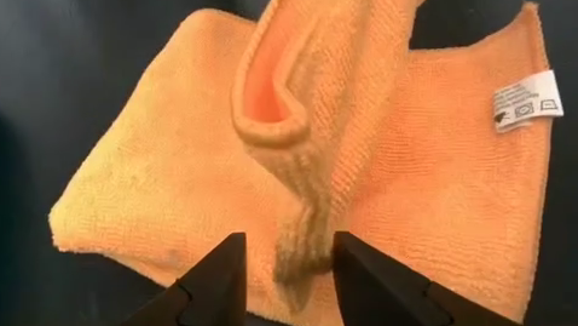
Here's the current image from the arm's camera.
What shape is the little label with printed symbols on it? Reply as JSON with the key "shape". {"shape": "rectangular"}
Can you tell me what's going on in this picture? A dark two-fingered gripper is pinching a fold of an orange cloth that lies on a dark surface.
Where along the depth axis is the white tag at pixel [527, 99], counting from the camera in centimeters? 16 centimeters
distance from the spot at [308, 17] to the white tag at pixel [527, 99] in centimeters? 10 centimeters
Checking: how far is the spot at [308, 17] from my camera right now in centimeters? 13 centimeters
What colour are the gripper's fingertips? Black
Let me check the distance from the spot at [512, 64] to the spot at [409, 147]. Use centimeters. 6 centimeters
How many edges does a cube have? 12 edges
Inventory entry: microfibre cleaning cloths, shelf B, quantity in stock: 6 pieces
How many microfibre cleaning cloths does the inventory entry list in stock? 6 pieces
